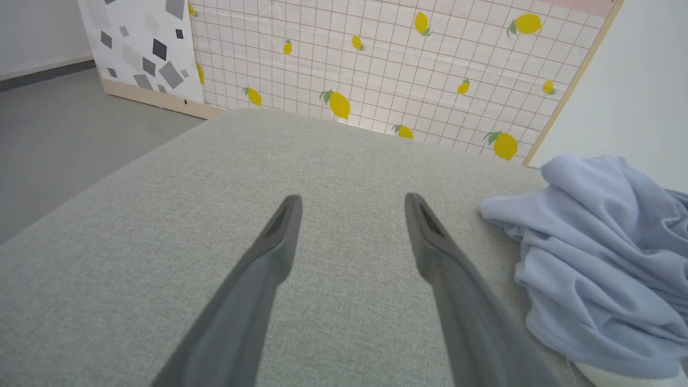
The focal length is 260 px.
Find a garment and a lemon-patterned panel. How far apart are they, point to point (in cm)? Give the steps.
Garment: pixel (596, 252), depth: about 17.7 cm
Lemon-patterned panel: pixel (377, 64), depth: about 84.8 cm
Difference in the image plane: about 43.9 cm
Depth difference = 84.8 - 17.7 = 67.1 cm
Straight-line distance = sqrt(difference in the image plane^2 + depth difference^2) = sqrt(43.9^2 + 67.1^2) = 80.2 cm
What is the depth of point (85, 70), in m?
1.460
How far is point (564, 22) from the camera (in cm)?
67.2
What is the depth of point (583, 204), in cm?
19.5
